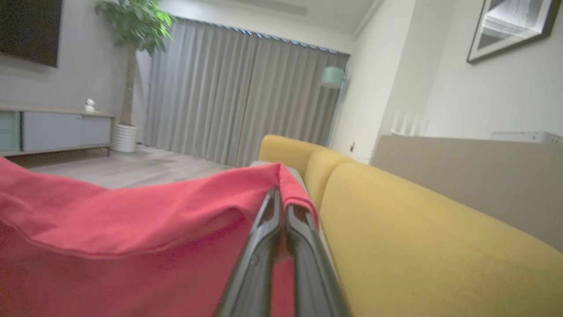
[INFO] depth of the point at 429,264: 415 mm.
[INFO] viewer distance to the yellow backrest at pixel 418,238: 474 mm.
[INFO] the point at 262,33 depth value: 3135 mm.
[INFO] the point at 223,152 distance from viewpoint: 3528 mm.
